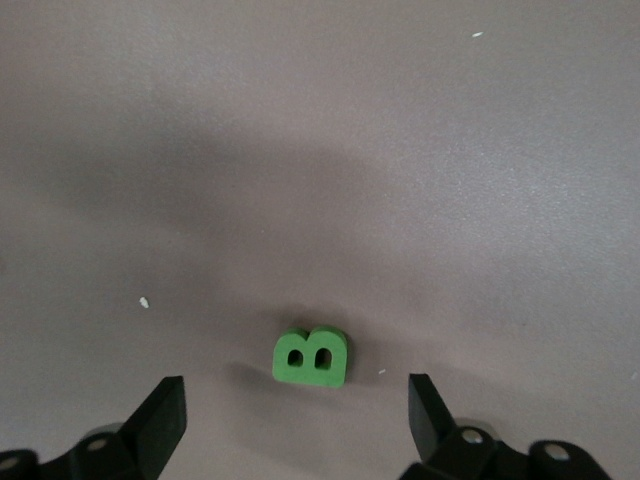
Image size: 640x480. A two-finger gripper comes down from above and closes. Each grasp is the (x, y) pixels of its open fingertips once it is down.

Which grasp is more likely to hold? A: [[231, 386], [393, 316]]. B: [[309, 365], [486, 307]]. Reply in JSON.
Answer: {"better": "A", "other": "finger_hits_object"}

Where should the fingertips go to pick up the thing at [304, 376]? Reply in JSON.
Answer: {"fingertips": [[308, 401], [312, 300]]}

